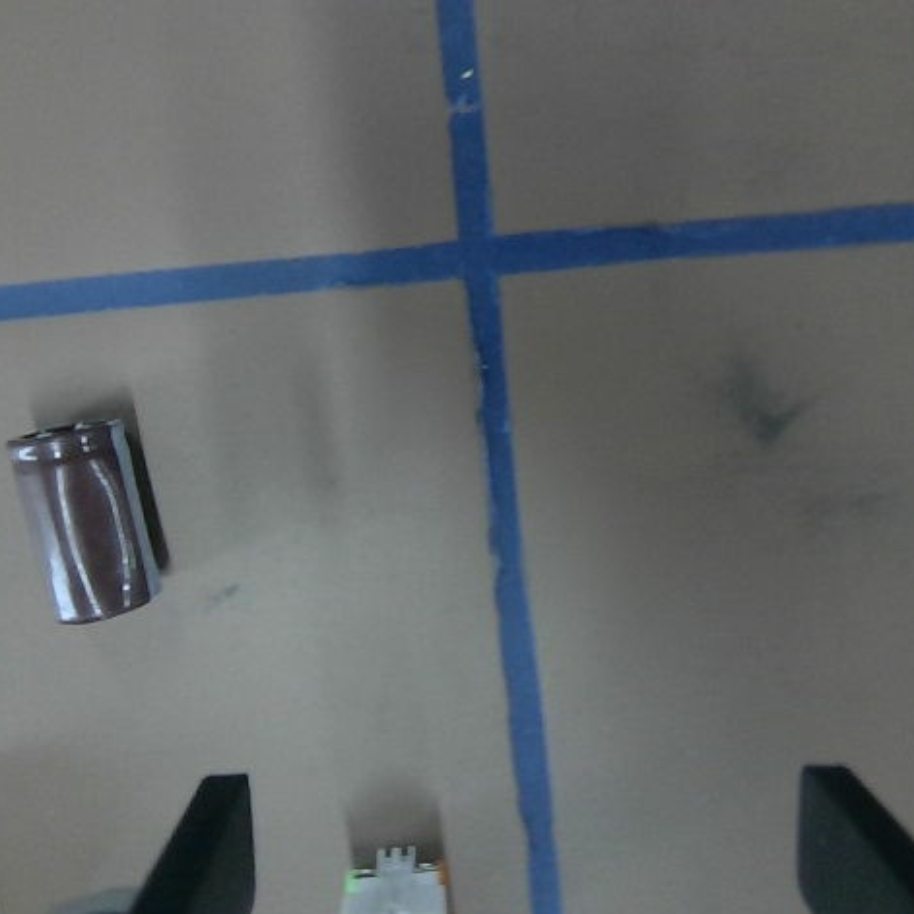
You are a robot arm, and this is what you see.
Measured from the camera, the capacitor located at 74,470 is 234 mm away.
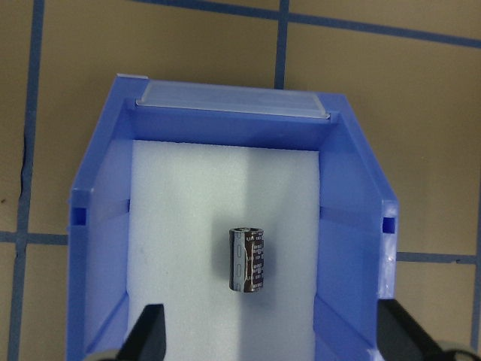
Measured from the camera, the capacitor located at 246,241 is 300 mm away.
